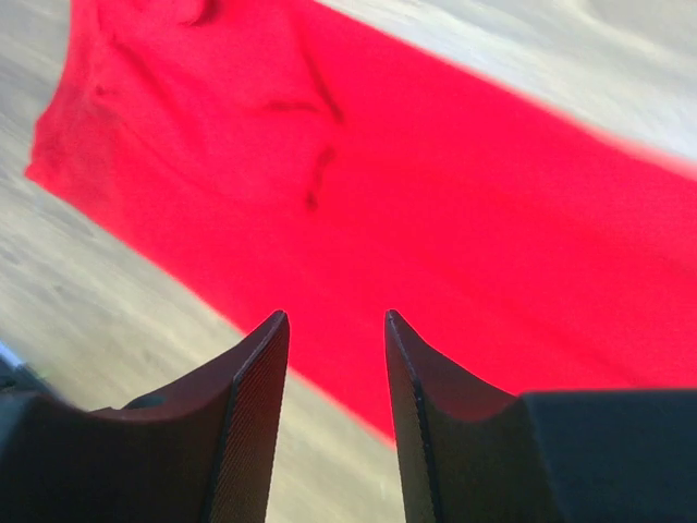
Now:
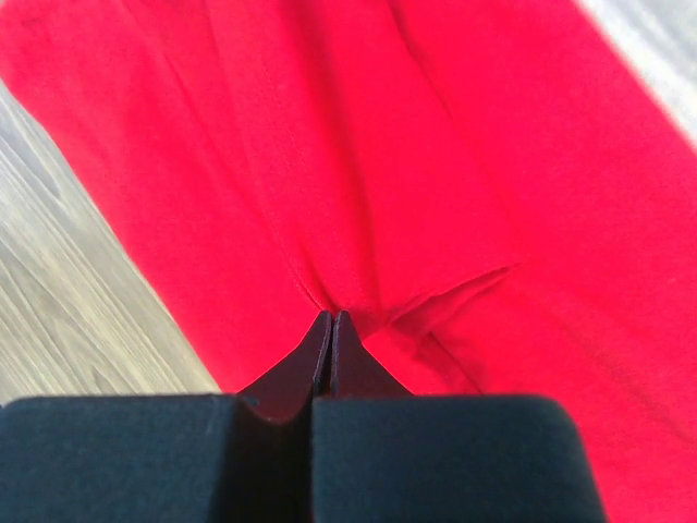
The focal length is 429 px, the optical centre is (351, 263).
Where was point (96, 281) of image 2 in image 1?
[129, 282]
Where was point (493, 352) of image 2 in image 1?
[358, 188]
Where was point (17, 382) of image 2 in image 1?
[97, 393]
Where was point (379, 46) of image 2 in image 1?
[234, 51]
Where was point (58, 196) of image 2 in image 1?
[93, 236]
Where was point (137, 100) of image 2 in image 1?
[123, 146]
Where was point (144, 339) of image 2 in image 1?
[168, 306]
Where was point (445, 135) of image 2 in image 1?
[284, 80]
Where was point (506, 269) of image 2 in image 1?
[342, 134]
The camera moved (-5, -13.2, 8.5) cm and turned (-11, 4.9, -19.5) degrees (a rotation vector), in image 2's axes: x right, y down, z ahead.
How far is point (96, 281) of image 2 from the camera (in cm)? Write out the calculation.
Same point in image 1: (129, 282)
Lens distortion: small
Without the rotation = (129, 282) rotated by (11, -4.9, 19.5) degrees = (95, 111)
Shift in y = 111 - 281 = -170 px
Pixels from centre = 111 - 263 = -152 px
Depth = (focal length * move down - pixels from centre * move ahead) / shift = (429 * (-13.2) - (-152) * 8.5) / (-170) = (-5662.8 - (-1292)) / (-170) = -4370.8 / (-170) = 25.7 cm
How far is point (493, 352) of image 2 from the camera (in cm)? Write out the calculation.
Same point in image 1: (358, 188)
Lens distortion: small
Without the rotation = (358, 188) rotated by (11, -4.9, 19.5) degrees = (362, 101)
Shift in y = 101 - 352 = -251 px
Pixels from centre = 101 - 263 = -162 px
Depth = (focal length * move down - pixels from centre * move ahead) / shift = (429 * (-13.2) - (-162) * 8.5) / (-251) = (-5662.8 - (-1377)) / (-251) = -4285.8 / (-251) = 17.1 cm
